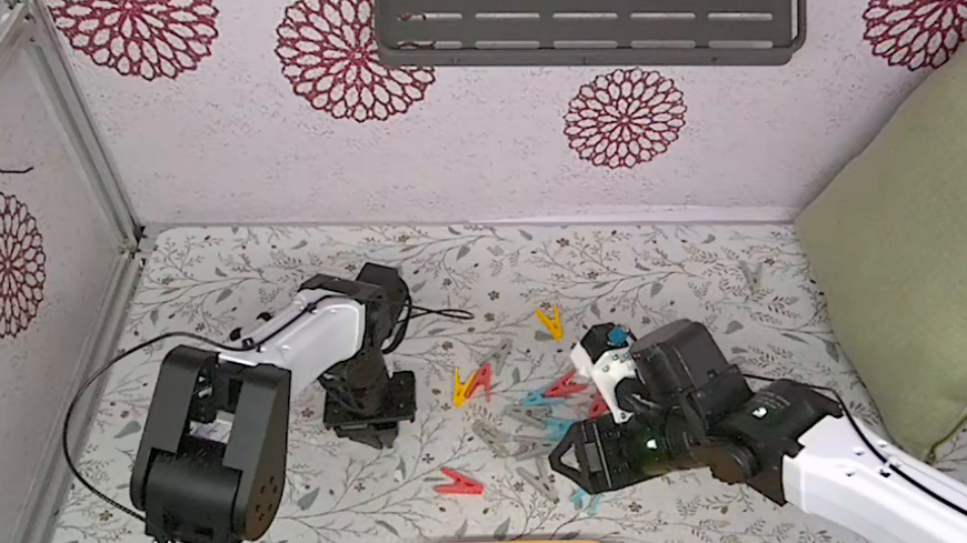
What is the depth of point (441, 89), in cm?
110.6
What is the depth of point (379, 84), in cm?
110.4
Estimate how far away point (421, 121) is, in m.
1.145
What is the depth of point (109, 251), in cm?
127.3
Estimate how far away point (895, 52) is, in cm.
108.2
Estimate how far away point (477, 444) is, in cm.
100.8
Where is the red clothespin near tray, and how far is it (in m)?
(462, 484), 0.967 m
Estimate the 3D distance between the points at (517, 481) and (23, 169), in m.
0.656
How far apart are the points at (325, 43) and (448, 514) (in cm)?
60.4
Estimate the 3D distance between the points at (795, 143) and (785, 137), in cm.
1.9
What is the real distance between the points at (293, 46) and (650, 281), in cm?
58.0
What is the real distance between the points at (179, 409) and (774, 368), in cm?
78.0
